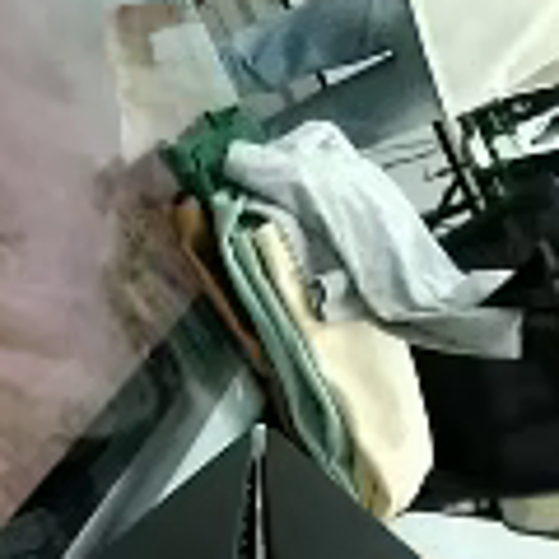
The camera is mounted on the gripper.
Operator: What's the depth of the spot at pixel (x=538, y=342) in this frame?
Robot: Estimated at 168.8 cm.
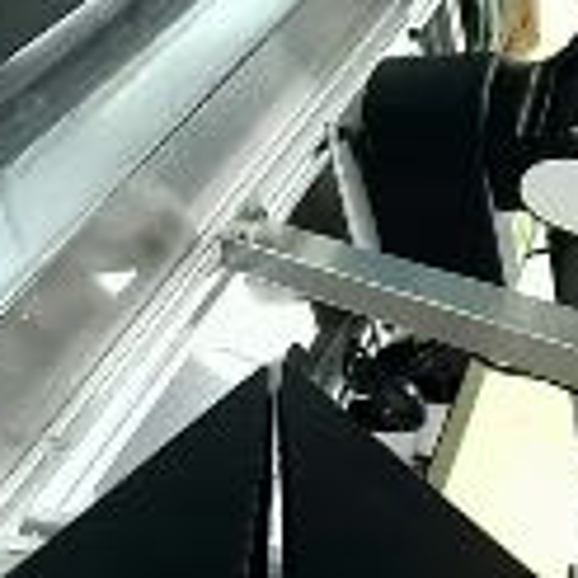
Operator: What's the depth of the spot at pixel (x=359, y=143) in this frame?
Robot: Estimated at 61.5 cm.
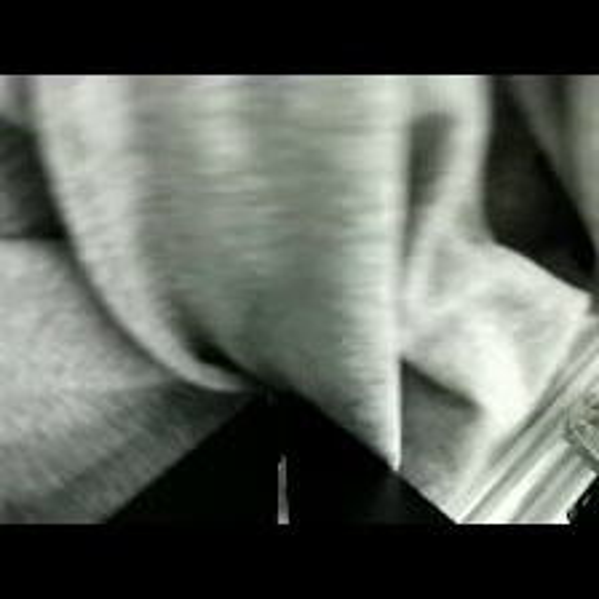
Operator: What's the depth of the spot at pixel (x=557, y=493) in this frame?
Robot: Estimated at 38.8 cm.
